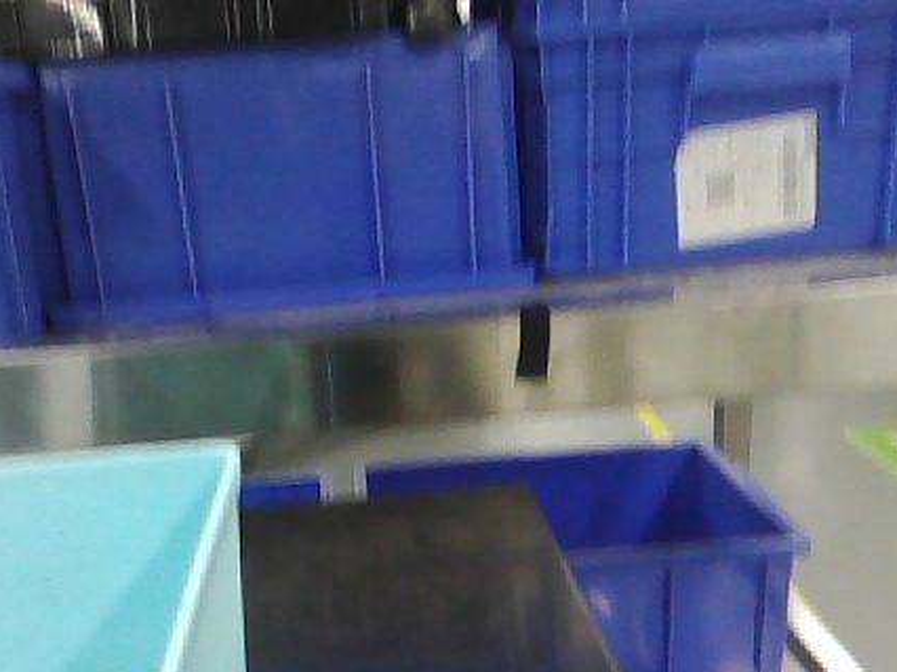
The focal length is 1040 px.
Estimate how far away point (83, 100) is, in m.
0.711
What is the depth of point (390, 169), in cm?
72.9
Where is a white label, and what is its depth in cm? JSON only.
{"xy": [748, 173], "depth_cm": 74.3}
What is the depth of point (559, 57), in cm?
71.0
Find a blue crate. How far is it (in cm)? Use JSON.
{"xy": [243, 180], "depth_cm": 73.1}
